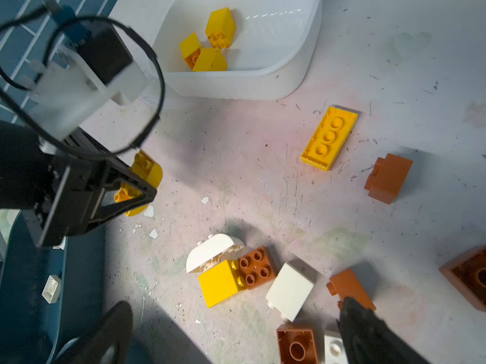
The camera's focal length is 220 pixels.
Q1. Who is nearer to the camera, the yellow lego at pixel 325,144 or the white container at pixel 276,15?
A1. The closer one is the yellow lego.

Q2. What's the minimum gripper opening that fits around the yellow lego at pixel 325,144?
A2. Around 32 millimeters, I'd say.

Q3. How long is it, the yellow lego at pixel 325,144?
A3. Looks like 68 millimeters.

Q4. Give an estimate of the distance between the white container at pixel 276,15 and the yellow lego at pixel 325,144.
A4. It comes to 221 millimeters.

